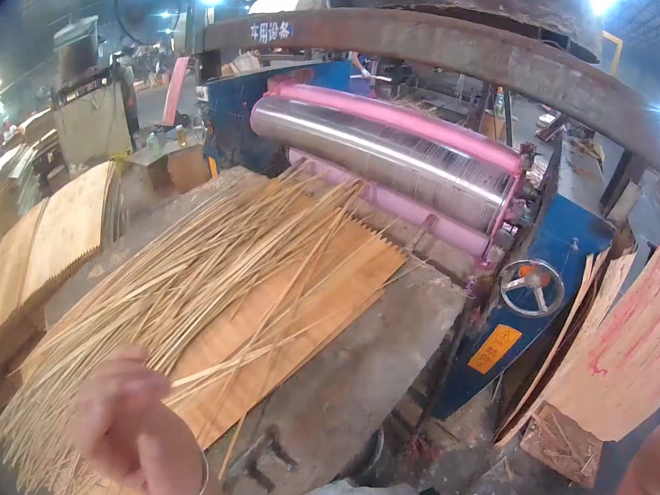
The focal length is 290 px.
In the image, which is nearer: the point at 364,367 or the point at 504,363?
the point at 364,367

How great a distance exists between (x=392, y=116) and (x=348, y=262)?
573mm

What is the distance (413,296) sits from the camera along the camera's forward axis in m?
0.811

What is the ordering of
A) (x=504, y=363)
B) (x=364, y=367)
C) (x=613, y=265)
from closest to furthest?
(x=613, y=265)
(x=364, y=367)
(x=504, y=363)

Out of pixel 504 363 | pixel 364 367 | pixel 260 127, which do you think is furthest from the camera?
pixel 260 127

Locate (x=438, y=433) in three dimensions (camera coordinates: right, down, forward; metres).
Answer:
(0.530, 0.965, 1.216)

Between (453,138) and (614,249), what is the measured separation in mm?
609

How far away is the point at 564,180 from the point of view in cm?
51.9

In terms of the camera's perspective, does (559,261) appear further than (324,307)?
No

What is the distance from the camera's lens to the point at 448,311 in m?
0.774

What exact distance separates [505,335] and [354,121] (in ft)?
2.984

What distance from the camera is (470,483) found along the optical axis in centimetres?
101.8

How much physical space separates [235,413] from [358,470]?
1.213ft

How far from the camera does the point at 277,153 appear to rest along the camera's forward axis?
1629 millimetres

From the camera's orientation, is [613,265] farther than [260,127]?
No

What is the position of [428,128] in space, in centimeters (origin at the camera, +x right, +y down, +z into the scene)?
(32.4, -41.2, 90.0)

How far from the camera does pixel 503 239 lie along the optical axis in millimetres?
1109

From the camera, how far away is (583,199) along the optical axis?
46.7cm

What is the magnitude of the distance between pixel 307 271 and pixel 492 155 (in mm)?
673

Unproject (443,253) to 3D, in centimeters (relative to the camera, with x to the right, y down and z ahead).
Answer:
(56.4, 3.0, 138.5)

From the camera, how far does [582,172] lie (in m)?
0.581

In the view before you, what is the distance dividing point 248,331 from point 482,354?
749mm

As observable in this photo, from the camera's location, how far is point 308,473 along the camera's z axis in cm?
48.3
